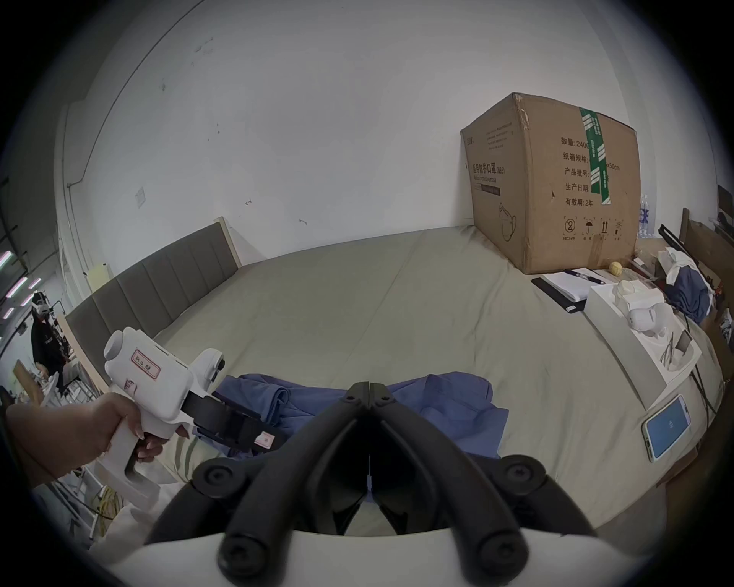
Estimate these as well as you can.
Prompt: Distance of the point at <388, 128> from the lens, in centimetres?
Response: Roughly 85.7cm from the viewpoint.

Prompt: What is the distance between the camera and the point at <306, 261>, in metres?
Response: 1.023m or so.

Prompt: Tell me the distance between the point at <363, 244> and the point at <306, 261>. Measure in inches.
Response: Roughly 11.5in in a straight line.

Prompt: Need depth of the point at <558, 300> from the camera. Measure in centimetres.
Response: Estimated at 37.6cm.

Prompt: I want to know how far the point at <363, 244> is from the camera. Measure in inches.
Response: Depth: 41.4in.

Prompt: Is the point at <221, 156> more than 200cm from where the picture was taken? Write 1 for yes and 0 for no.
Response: 0

